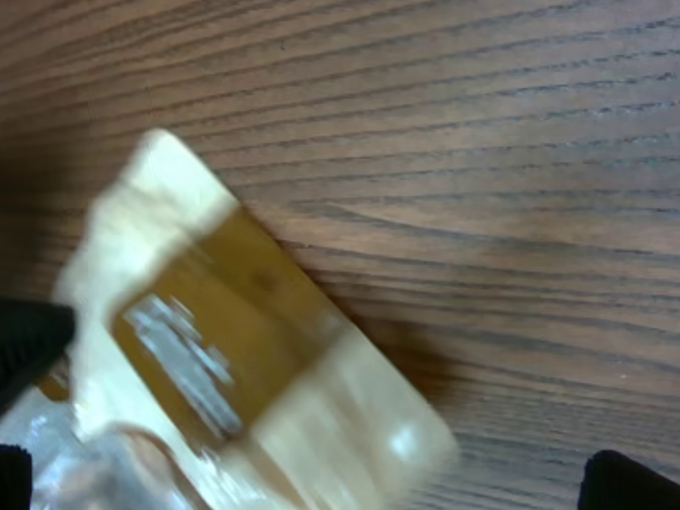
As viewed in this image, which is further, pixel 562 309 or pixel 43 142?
pixel 43 142

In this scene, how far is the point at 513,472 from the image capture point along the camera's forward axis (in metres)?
0.19

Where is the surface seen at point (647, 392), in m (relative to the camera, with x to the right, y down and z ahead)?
(0.090, 0.041, 0.172)

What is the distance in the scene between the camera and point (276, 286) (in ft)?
0.68

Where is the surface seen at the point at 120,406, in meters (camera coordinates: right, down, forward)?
(-0.089, 0.062, 0.228)

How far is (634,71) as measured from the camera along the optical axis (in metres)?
0.17

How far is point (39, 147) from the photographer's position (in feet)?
0.78

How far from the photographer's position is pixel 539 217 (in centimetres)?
17.8

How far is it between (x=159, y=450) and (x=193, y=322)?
0.06m

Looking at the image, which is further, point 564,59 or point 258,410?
point 258,410

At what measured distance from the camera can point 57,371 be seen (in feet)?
0.77

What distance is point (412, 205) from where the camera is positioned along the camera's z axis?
0.19m

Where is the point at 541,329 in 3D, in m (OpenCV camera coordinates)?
(0.062, 0.023, 0.180)

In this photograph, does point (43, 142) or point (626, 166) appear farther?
point (43, 142)

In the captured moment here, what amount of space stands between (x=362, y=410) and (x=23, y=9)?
21.6cm

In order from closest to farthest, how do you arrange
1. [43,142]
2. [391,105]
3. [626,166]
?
[626,166] → [391,105] → [43,142]

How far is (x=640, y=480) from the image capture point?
8.1cm

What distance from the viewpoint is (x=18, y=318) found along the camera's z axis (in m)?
0.20

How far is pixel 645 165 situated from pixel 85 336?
0.695ft

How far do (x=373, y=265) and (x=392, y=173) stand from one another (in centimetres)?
3.1

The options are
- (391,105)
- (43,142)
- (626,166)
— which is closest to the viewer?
(626,166)

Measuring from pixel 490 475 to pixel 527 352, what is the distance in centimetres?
4.3
